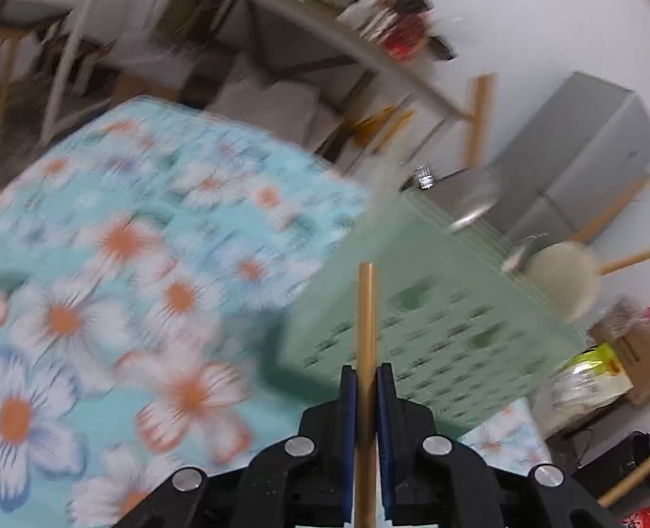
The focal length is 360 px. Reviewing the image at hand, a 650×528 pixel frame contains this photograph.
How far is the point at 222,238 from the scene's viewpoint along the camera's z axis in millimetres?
252

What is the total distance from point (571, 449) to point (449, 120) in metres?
1.716

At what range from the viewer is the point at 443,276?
160 millimetres

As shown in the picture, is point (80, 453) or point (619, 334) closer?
point (80, 453)

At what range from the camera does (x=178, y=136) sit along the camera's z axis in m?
0.330

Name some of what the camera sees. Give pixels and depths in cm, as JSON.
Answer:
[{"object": "chopstick", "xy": [365, 342], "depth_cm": 11.4}]

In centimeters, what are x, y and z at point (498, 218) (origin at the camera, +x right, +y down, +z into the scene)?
(97.4, -27.4, 185.4)

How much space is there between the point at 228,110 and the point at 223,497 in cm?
126.8

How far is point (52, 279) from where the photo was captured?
146mm

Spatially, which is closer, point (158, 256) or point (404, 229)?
point (404, 229)

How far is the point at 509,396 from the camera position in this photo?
0.223 metres

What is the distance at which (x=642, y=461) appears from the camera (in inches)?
35.13

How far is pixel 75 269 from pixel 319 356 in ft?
0.479

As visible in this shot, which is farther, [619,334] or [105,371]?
[619,334]

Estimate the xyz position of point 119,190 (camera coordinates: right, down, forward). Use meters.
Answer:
(-0.150, -0.055, 0.226)

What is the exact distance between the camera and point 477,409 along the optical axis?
0.757ft

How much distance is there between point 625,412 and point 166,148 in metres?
2.067

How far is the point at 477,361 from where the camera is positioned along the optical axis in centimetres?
19.7
